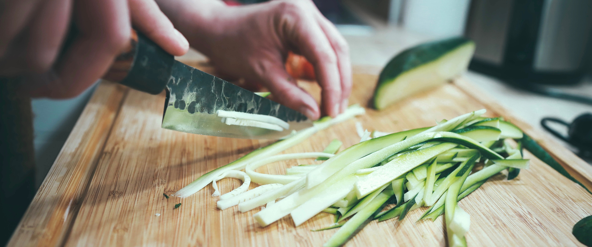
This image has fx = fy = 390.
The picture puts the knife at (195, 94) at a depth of 14.8 inches.
